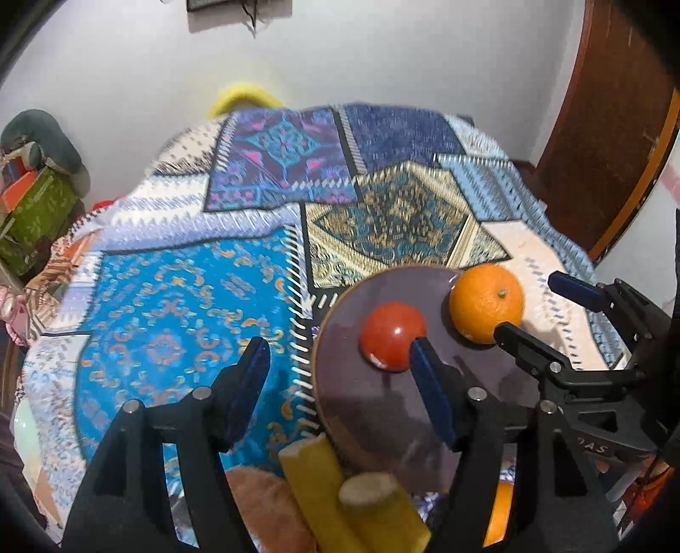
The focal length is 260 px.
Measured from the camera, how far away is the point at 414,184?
317 millimetres

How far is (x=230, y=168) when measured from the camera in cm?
30.7

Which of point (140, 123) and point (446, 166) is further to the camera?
point (140, 123)

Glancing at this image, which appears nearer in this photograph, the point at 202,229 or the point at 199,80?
the point at 202,229

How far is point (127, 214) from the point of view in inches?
9.61

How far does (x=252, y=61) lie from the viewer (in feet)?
2.456

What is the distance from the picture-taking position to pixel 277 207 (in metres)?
0.299

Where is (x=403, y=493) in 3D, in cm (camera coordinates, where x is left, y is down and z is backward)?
(-3.3, 11.6, -9.9)

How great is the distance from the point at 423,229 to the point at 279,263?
0.169 m

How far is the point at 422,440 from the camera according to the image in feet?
0.495

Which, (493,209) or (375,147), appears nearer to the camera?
(493,209)

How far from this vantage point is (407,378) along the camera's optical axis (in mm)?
182

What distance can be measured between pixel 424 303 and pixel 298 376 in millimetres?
120

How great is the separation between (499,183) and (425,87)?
1.043m

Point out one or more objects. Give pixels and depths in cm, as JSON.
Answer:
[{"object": "dark plate", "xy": [382, 429], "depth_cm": 15.5}, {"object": "tomato", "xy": [391, 337], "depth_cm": 16.0}, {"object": "patterned cloth", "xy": [169, 306], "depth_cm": 20.1}]

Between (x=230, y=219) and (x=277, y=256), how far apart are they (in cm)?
8.9

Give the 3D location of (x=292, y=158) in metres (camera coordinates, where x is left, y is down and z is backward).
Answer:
(0.070, -0.168, -0.350)

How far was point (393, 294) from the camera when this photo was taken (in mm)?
216
